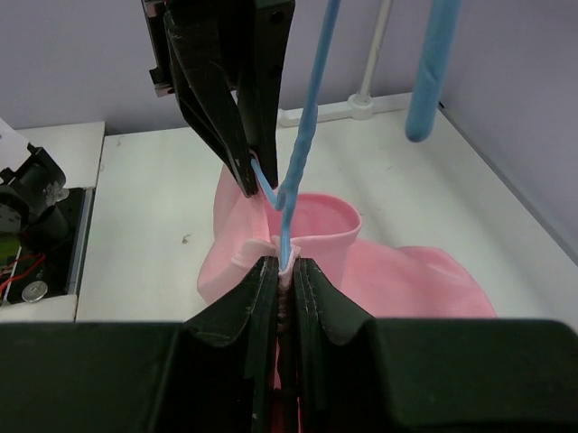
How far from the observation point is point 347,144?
693mm

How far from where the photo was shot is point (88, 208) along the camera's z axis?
21.96 inches

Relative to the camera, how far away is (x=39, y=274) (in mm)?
473

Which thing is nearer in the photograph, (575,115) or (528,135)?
(575,115)

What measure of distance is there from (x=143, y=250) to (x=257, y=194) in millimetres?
336

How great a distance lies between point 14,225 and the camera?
43.5 cm

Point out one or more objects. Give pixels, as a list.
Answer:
- hanger [307,126]

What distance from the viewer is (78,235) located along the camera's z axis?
1.706 feet

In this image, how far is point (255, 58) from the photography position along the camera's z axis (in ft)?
0.624

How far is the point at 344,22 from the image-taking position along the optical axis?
0.669 metres

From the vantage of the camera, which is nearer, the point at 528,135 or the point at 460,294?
the point at 460,294

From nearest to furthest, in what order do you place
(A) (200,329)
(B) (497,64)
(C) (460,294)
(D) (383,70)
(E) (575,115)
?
(A) (200,329)
(C) (460,294)
(E) (575,115)
(B) (497,64)
(D) (383,70)

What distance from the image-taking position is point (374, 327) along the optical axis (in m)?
0.033

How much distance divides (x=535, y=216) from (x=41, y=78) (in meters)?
0.893

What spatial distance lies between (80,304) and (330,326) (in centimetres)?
47.7

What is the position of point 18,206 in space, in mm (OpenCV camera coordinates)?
(-314, -11, 413)

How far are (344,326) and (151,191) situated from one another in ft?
1.877

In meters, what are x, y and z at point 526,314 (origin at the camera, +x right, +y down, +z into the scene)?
(0.319, 0.132, 0.467)
